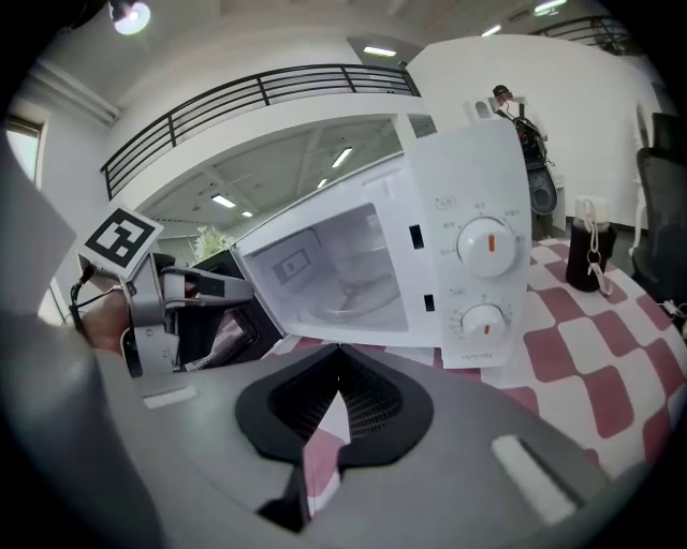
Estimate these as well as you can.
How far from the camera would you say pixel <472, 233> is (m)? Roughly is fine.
0.09 m

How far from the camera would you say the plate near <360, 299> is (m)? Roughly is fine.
0.34 m

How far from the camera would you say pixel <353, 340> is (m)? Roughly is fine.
0.26 m

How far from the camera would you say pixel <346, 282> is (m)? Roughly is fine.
0.44 m

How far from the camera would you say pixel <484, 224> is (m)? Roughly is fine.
0.08 m

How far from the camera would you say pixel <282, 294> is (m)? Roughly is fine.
0.40 m

